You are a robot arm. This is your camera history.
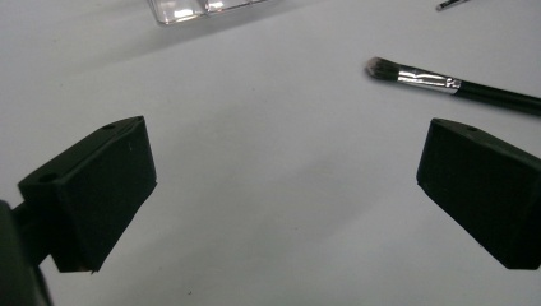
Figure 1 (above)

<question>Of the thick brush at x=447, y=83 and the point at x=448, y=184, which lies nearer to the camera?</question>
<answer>The point at x=448, y=184 is nearer.</answer>
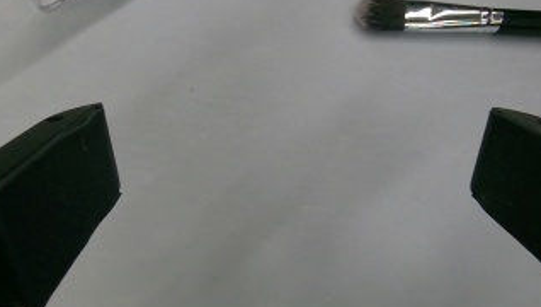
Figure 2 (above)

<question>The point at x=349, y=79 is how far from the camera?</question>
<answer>Around 18.5 centimetres.</answer>
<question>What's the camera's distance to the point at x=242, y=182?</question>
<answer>Estimated at 17.1 centimetres.</answer>
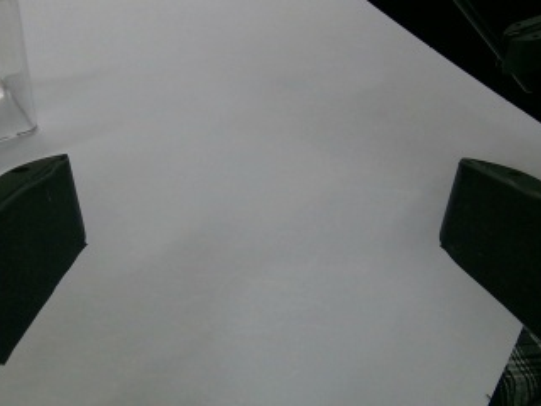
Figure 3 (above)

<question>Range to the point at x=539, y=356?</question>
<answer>Maybe 30.5 centimetres.</answer>
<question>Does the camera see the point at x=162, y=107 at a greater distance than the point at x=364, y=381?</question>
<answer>Yes.</answer>
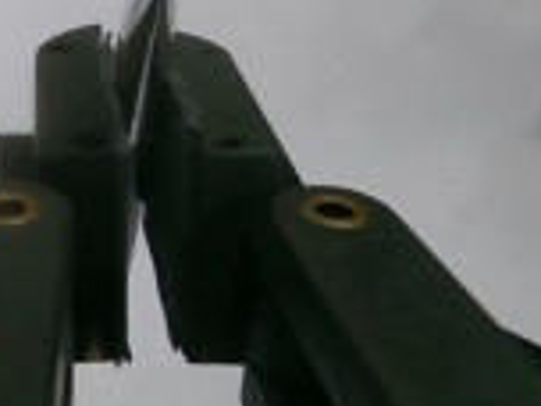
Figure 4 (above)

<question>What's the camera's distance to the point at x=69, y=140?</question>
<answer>Its depth is about 8.9 centimetres.</answer>
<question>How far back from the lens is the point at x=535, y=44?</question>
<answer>Roughly 41.7 centimetres from the viewpoint.</answer>
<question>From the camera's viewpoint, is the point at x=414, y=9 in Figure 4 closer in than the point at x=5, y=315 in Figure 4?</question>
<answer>No.</answer>
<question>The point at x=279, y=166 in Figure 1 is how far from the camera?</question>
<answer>Around 17.6 centimetres.</answer>
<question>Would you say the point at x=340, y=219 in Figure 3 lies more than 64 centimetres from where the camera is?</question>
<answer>No.</answer>
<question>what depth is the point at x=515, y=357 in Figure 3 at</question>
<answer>I'd say 29.4 centimetres.</answer>
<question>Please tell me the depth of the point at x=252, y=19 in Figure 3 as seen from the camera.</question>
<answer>I'd estimate 41.4 centimetres.</answer>
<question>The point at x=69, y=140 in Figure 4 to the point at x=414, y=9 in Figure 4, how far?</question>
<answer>About 33.6 centimetres apart.</answer>
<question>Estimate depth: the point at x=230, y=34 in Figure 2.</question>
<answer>The point at x=230, y=34 in Figure 2 sits about 19.7 centimetres away.</answer>
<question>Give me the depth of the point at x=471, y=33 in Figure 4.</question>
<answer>Somewhere near 40.3 centimetres.</answer>
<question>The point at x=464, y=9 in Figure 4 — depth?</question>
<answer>Depth: 41.4 centimetres.</answer>
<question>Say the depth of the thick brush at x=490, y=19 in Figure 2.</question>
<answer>Looks like 18.5 centimetres.</answer>
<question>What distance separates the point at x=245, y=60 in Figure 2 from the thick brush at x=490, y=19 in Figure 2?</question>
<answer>Around 12.7 centimetres.</answer>
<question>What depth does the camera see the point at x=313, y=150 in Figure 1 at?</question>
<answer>Around 18.4 centimetres.</answer>
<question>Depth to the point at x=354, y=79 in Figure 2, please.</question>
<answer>About 18.5 centimetres.</answer>
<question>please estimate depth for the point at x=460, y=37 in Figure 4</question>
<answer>About 39.9 centimetres.</answer>
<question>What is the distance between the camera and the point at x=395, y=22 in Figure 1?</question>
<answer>I'd estimate 25.5 centimetres.</answer>
